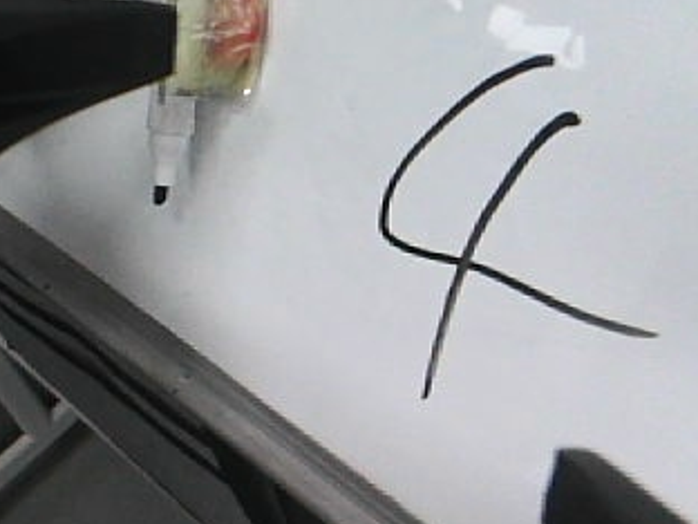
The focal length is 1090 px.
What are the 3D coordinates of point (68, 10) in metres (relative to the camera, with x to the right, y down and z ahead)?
(-0.071, -0.064, 0.272)

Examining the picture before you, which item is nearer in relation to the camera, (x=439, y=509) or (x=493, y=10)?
(x=493, y=10)

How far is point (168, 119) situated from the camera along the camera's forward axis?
0.34 meters

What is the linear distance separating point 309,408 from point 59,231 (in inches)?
5.76

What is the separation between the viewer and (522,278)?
0.29 metres

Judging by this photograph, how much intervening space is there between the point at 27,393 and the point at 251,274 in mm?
1098

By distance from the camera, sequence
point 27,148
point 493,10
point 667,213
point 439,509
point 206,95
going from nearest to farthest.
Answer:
point 667,213, point 493,10, point 439,509, point 206,95, point 27,148

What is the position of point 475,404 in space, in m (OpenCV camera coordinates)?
(0.034, 0.039, 0.303)

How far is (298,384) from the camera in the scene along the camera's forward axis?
1.140 ft

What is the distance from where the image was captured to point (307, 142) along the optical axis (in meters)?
0.34

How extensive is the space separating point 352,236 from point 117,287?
12.0 cm

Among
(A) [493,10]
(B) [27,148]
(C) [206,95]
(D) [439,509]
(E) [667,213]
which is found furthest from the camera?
(B) [27,148]

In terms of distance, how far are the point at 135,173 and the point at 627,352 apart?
0.650 feet

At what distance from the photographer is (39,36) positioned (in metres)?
0.27

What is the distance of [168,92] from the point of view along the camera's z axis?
341 millimetres

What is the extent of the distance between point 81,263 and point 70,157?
4.2 centimetres

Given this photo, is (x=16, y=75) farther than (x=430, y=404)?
No

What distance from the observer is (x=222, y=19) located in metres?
0.34

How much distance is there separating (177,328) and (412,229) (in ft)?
0.37

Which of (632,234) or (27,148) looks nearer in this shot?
(632,234)

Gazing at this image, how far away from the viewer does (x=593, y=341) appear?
27.9 cm

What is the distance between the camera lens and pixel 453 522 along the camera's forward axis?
1.023ft

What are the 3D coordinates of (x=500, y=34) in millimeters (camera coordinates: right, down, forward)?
(39, -59, 290)
